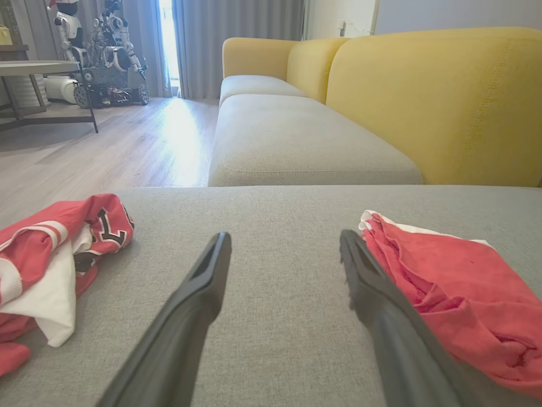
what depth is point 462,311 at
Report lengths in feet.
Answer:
Approx. 0.5 ft
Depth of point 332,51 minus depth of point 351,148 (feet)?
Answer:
Approx. 2.8 ft
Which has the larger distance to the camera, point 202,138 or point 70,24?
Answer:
Point 70,24
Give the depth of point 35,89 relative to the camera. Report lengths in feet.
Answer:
Approx. 8.3 ft
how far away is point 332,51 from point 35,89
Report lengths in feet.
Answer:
Approx. 8.7 ft
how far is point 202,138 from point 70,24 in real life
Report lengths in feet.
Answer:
Approx. 7.1 ft
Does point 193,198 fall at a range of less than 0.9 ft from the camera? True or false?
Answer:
False
